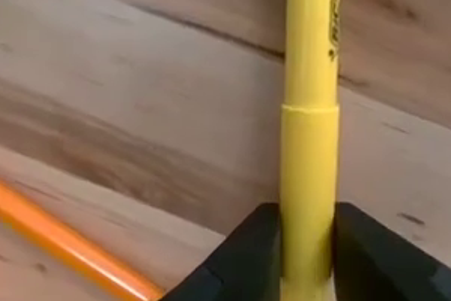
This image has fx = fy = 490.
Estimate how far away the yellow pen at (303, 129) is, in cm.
10.1
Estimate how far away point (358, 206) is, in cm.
11.2
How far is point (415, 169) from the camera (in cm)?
10.7
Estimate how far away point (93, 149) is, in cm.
11.7
